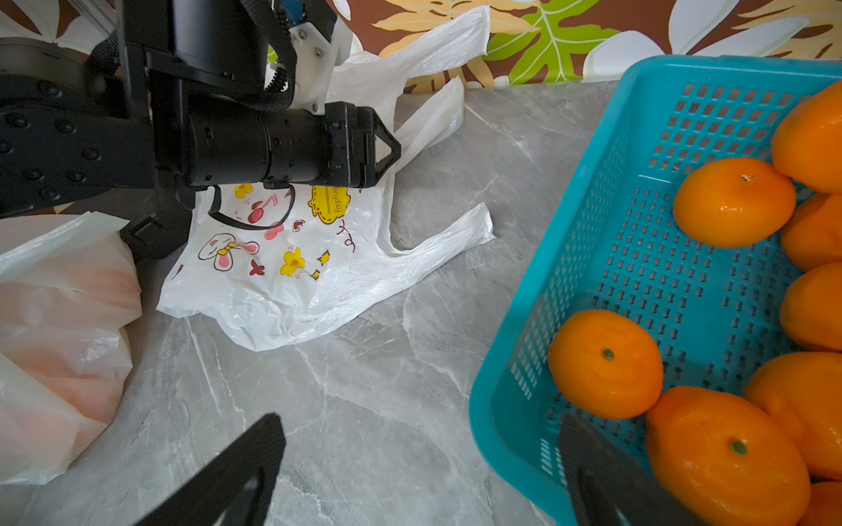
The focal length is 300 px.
the teal basket @ [593, 255] sideways distance from gripper - right: 17.1 cm
forward reach from fingertips to the teal basket @ [593, 255] - 20.5 cm
